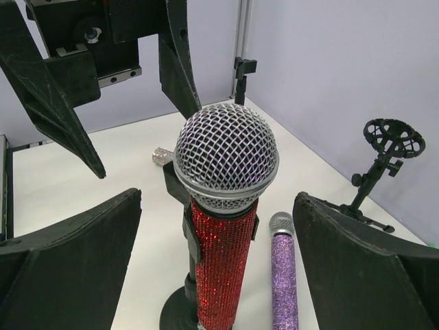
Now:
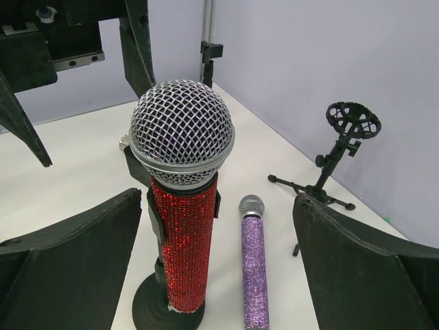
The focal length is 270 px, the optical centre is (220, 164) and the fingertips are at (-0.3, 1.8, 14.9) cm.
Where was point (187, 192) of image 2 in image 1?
[228, 216]
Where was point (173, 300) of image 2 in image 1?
[204, 320]
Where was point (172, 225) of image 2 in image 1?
[210, 247]
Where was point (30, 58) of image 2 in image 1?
[79, 77]
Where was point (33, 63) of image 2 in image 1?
[81, 81]
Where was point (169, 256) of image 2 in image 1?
[204, 276]
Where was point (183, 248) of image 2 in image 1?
[218, 270]
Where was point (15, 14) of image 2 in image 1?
[67, 37]
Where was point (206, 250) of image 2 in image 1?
[240, 273]
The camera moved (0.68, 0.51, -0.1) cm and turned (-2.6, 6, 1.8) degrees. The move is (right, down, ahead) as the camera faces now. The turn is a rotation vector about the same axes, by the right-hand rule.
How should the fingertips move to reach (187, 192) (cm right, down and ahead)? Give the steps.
Match in image 1: (228, 216)
Lens distortion: small
Without the rotation = (228, 216) rotated by (2.6, -6, -1.8) degrees = (201, 204)
Shift in x = 201 - 187 = 14 px
Pixels from centre = 201 - 220 = -19 px
Depth = (focal length · move right - pixels from centre · move ahead) / shift = (270 · 0.68 - (-19) · (-0.1)) / 14 = (183.6 - 1.9) / 14 = 181.7 / 14 = 13.0 cm
Right of the camera = (x - centre x) · depth / focal length = (187 - 220) · 13.0 / 270 = -1.6 cm
Down from the camera = (y - centre y) · depth / focal length = (192 - 164) · 13.0 / 270 = 1.3 cm
Offset = (right, down, depth) - fingertips = (-1.6, 1.3, 13.0) - (-0.3, 1.8, 14.9) = (-1.3, -0.5, -1.9) cm
Between the fingers? maybe
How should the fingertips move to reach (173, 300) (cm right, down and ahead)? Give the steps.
Match in image 1: (204, 320)
Lens distortion: small
Without the rotation = (204, 320) rotated by (2.6, -6, -1.8) degrees = (181, 306)
Shift in x = 181 - 173 = 8 px, too small to triangulate
Estimated depth ≈ 24.6 cm
Right of the camera = (x - centre x) · depth / focal length = (173 - 220) · 24.6 / 270 = -4.3 cm
Down from the camera = (y - centre y) · depth / focal length = (300 - 164) · 24.6 / 270 = 12.4 cm
Offset = (right, down, depth) - fingertips = (-4.3, 12.4, 24.6) - (-0.3, 1.8, 14.9) = (-4.0, 10.6, 9.7) cm
Between the fingers? no
